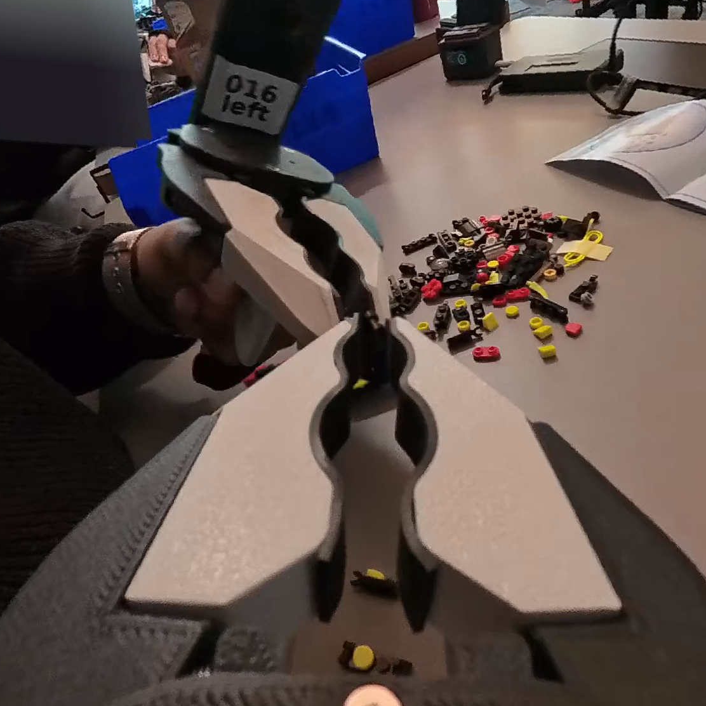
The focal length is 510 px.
**Range to the point at (37, 333)?**
The point at (37, 333) sits about 34.0 centimetres away.

**Tell me the distance from the camera to the point at (451, 400).**
I'd say 9.9 centimetres.

**Could you work out the distance between the point at (37, 333) and the point at (659, 88)?**
Around 59.8 centimetres, point to point.

**How far is the point at (2, 345) beyond the point at (479, 504) as seen from the camera?**
About 22.1 centimetres.

**Estimate the camera's range to the point at (531, 334).**
Around 30.2 centimetres.

**Give me the depth of the point at (659, 88).**
The point at (659, 88) sits about 51.0 centimetres away.

**Please report the distance between the lens and the point at (564, 293).**
It's 32.1 centimetres away.

